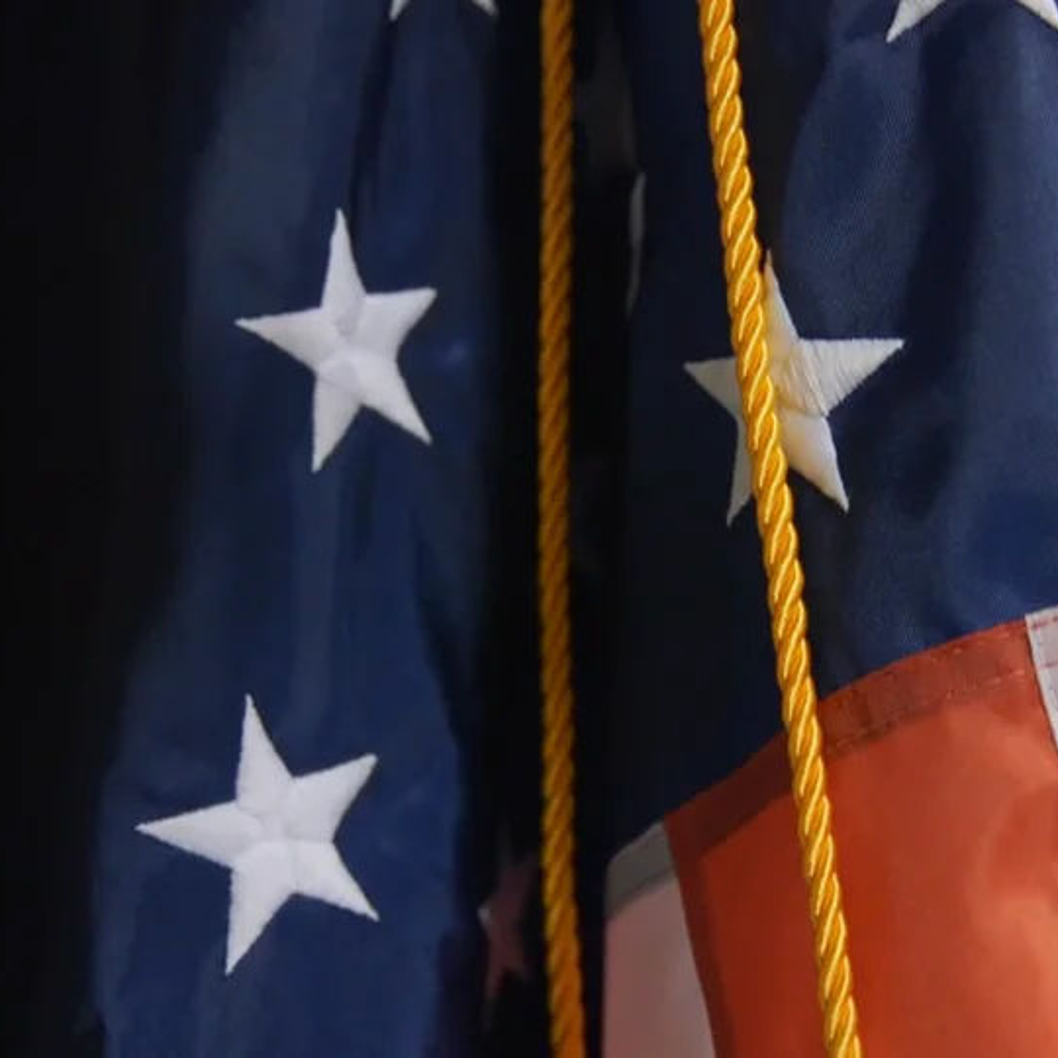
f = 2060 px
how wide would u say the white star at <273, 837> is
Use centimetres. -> 6.7 centimeters
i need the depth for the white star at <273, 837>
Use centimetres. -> 50.9 centimeters
